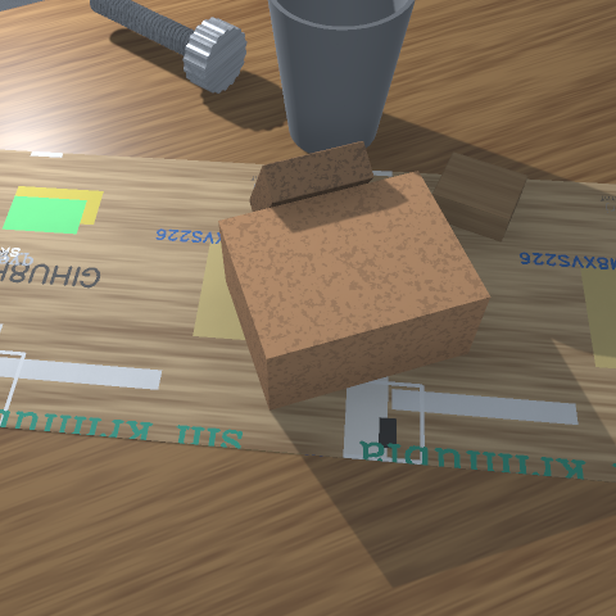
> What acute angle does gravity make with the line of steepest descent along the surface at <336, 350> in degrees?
0°.
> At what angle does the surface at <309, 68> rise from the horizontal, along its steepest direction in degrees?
83°.
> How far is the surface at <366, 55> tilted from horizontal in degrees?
83°.
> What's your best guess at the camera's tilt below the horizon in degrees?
57°.
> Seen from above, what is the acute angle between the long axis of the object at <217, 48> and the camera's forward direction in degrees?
56°.
